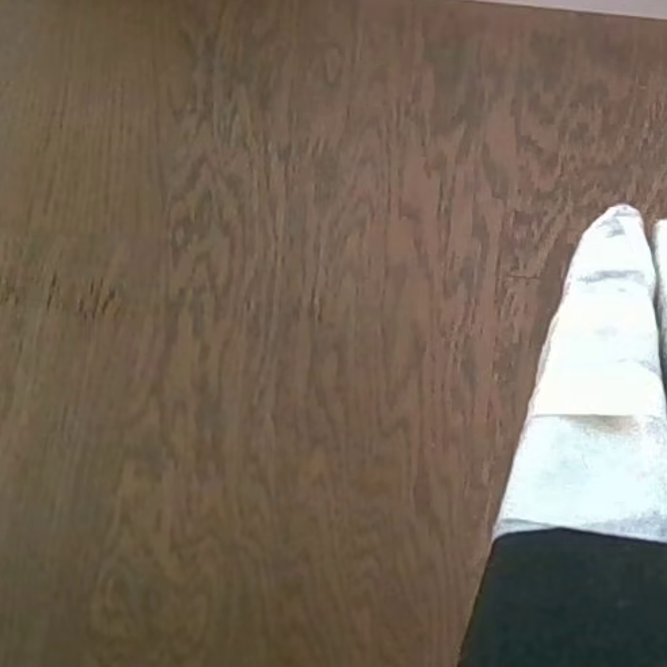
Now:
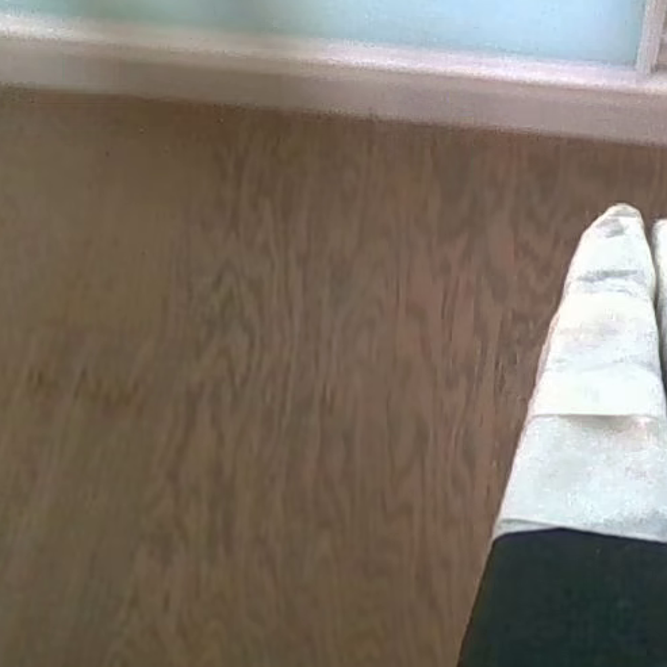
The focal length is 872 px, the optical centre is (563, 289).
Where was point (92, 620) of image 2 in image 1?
[82, 536]
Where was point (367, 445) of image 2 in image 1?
[360, 357]
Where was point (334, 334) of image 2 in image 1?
[321, 237]
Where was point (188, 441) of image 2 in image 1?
[170, 352]
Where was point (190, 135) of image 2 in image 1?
[153, 11]
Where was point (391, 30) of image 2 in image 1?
out of view
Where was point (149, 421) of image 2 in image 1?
[128, 331]
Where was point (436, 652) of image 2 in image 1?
[437, 570]
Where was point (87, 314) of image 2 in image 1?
[53, 215]
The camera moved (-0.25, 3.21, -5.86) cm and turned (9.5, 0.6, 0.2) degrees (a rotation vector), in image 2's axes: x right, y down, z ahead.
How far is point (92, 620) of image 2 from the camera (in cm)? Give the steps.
Match in image 1: (82, 536)
Lens distortion: small
Without the rotation = (82, 536) rotated by (-9.5, -0.6, -0.2) degrees = (39, 705)
Shift in y = 705 - 620 = 85 px
Pixels from centre = 705 - 289 = 416 px
Depth = (focal length × move down - pixels from centre × move ahead) / shift = (872 × 3.21 - 416 × (-5.86)) / 85 = (2799.12 - (-2437.76)) / 85 = 5236.88 / 85 = 61.6 cm
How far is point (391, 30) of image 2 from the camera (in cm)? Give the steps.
Match in image 1: out of view, so can't triangulate
Estimated depth ≈ 67.7 cm
